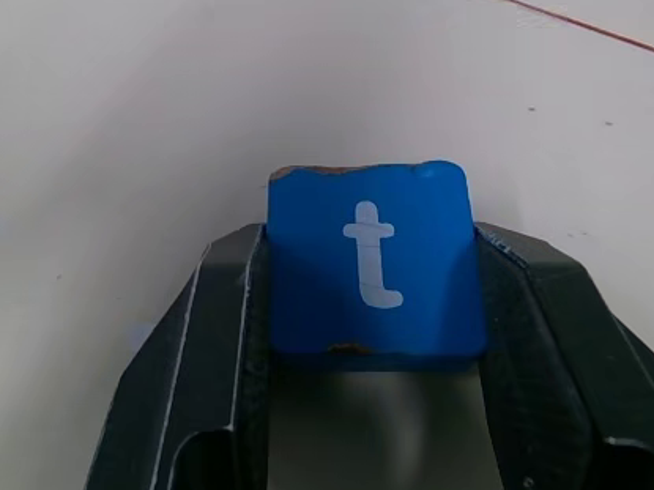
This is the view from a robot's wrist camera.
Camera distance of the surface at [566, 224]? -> Its depth is about 11.3cm.
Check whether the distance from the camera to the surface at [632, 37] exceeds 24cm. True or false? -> false
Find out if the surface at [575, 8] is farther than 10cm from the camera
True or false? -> true
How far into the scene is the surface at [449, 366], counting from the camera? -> Looks like 9.6cm.
